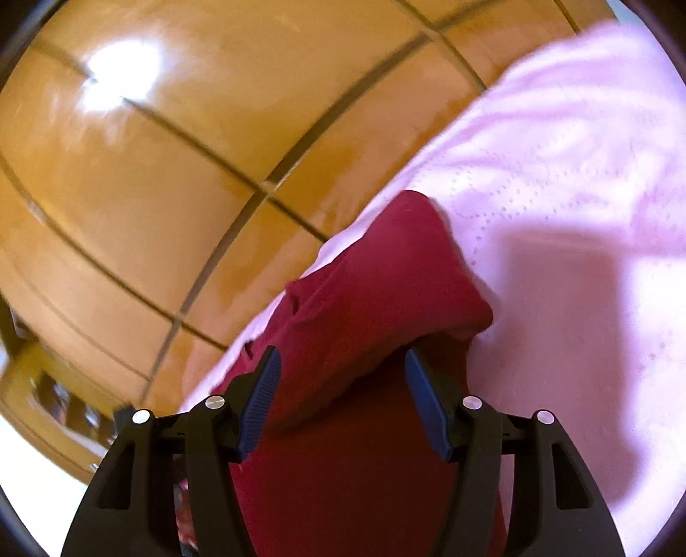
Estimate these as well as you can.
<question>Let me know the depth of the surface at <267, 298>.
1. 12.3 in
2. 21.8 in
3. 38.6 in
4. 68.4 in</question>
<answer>2.</answer>
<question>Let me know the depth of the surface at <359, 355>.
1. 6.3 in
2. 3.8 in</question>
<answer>1.</answer>
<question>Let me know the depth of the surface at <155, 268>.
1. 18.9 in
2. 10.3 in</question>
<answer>1.</answer>
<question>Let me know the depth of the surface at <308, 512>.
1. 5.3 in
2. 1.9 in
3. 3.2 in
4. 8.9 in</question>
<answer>1.</answer>
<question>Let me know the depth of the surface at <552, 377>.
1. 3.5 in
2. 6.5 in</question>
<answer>1.</answer>
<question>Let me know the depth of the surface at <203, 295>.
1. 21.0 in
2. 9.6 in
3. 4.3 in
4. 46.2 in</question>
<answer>1.</answer>
